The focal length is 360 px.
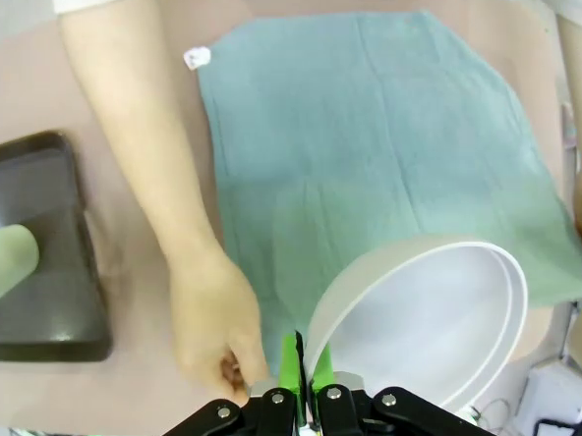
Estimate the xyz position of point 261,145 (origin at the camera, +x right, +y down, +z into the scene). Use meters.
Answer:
(-0.031, -0.078, 0.378)

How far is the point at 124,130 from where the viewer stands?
235 mm

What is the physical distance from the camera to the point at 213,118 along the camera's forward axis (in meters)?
0.376

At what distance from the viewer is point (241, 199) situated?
386 mm

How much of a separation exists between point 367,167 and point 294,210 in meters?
0.098

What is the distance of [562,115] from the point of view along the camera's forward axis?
1.414 meters

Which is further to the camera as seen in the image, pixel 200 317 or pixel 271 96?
pixel 271 96

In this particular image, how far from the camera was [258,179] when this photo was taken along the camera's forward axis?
38.4 centimetres

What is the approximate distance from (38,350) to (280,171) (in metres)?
0.405

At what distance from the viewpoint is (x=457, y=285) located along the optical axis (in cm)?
15.9

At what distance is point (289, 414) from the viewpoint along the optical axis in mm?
88

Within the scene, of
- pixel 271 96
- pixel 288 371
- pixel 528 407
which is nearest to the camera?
pixel 288 371

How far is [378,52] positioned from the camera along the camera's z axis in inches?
15.45

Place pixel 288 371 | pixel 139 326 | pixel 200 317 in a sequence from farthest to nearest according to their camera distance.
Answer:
pixel 139 326
pixel 200 317
pixel 288 371

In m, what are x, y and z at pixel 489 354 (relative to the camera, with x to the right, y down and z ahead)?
(0.104, 0.070, 0.158)

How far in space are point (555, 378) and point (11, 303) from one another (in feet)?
7.904

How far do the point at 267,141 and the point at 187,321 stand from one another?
0.684 feet

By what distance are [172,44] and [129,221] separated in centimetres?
21.1

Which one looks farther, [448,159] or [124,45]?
[448,159]

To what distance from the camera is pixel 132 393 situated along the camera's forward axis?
420 mm

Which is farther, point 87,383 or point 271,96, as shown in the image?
point 87,383

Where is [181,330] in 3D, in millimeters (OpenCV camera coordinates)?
(-86, 88, 262)

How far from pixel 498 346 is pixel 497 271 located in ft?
0.142
